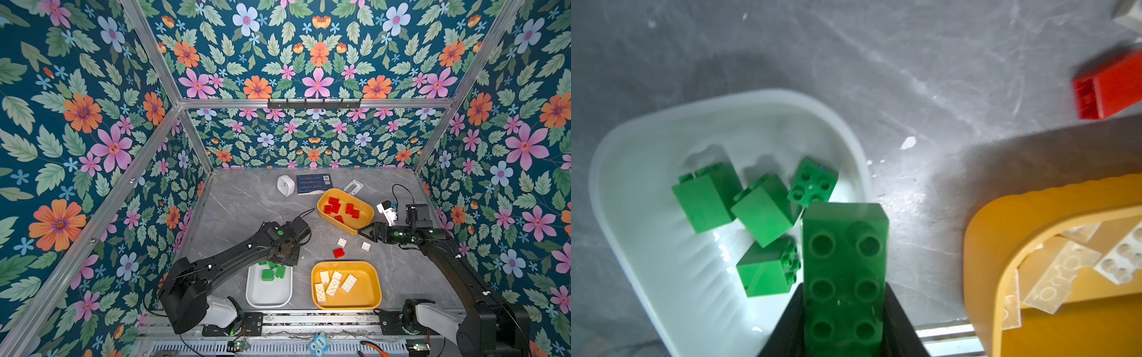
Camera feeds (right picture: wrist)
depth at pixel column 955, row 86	6.1 inches
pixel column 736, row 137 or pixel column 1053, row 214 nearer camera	pixel column 1053, row 214
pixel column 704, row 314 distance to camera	6.8 inches
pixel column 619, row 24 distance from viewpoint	5.8 inches
